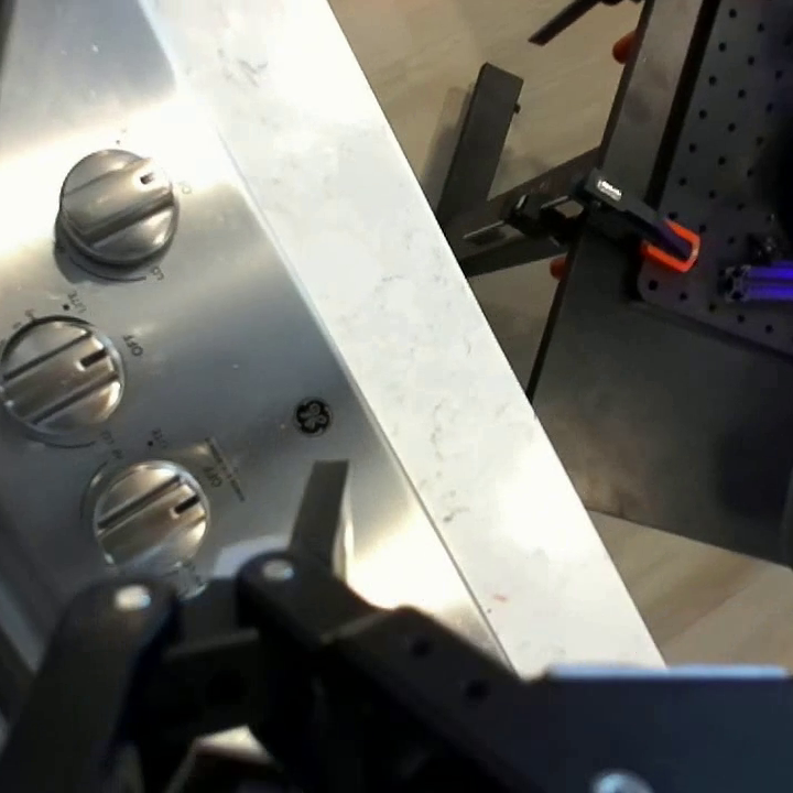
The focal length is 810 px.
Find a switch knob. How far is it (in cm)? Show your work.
Pixel: (57, 361)
Endpoints: (13, 336), (106, 418)
Span in pixels = sqrt((106 - 13)^2 + (418 - 336)^2) = 124 px
True span ≈ 4.3 cm
Depth = focal length * true span / span in pixels = 810 * 4.3 / 124 = 28.1 cm
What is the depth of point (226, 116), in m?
0.336
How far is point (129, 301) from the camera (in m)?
0.320
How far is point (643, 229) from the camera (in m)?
0.538
